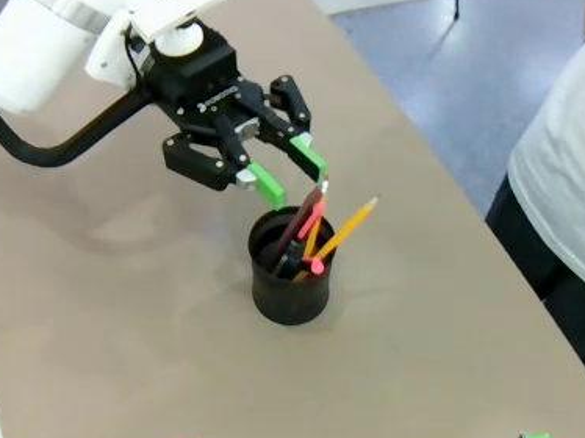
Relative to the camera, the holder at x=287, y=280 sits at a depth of 515 millimetres.
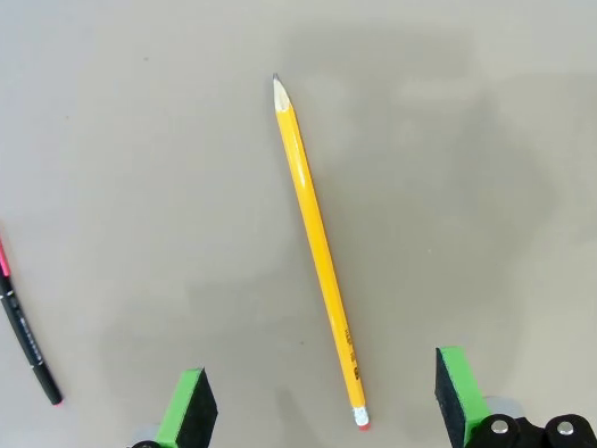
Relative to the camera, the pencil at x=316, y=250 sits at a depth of 182 millimetres.
